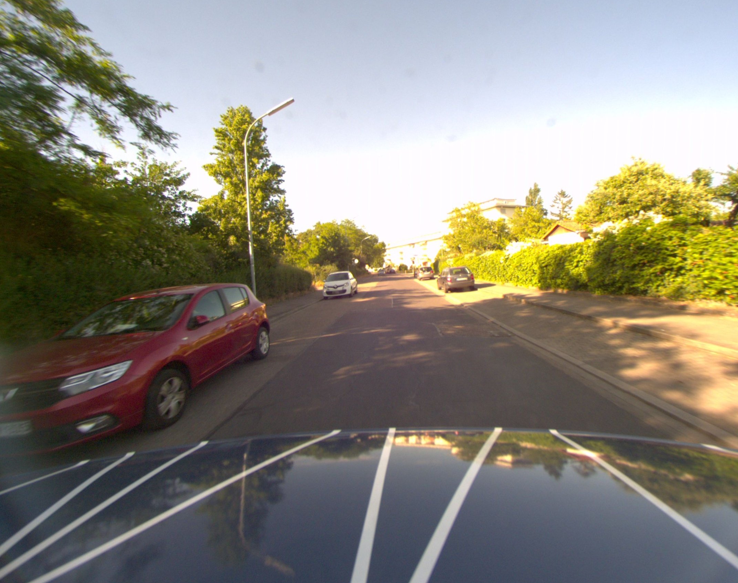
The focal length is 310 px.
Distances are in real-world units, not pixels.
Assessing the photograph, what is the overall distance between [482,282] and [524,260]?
7.54m

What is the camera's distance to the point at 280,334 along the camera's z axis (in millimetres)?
9553

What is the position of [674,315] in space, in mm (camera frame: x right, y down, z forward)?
(7087, 573, 6731)

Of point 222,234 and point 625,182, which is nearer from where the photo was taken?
point 625,182

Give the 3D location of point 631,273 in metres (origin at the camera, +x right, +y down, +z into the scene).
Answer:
(7.14, -0.46, 7.92)

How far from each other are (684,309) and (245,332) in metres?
9.49

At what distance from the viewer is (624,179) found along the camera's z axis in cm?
1040

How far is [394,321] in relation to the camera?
9.84 meters

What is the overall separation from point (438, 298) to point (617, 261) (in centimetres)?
884

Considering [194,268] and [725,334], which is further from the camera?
[194,268]

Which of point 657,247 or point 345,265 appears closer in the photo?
point 657,247

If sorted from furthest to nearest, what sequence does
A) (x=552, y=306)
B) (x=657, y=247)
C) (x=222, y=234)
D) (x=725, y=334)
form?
(x=222, y=234) → (x=552, y=306) → (x=657, y=247) → (x=725, y=334)

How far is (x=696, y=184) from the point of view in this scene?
10534mm

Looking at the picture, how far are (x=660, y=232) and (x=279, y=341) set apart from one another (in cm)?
976

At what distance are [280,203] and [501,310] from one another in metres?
34.3

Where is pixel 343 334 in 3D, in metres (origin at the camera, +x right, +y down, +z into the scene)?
(-0.62, 1.12, 8.44)

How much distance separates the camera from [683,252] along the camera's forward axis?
6659 mm

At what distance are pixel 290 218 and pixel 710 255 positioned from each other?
32.6m

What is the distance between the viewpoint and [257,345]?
6098 mm

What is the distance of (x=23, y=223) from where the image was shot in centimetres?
745

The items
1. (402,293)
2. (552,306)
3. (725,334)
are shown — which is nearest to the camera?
(725,334)

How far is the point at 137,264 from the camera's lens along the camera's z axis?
9579 mm

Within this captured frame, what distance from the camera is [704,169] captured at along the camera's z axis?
10788 mm
